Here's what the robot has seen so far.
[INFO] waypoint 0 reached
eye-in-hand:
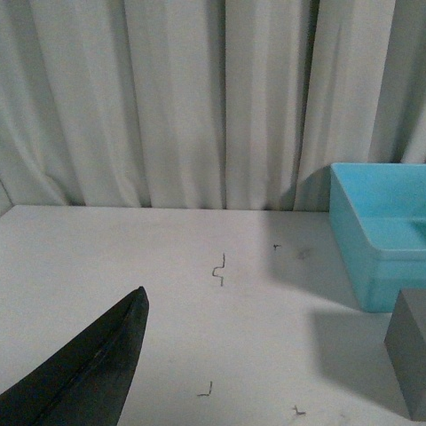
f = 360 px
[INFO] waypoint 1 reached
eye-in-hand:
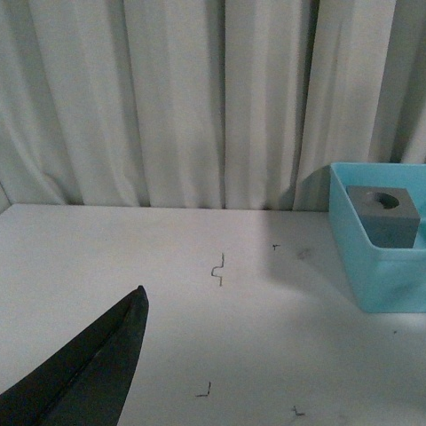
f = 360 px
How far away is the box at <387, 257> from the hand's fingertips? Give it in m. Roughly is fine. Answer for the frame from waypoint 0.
About 0.30 m.
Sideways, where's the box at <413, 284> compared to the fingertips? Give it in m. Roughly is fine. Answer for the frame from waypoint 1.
Right by 0.17 m.
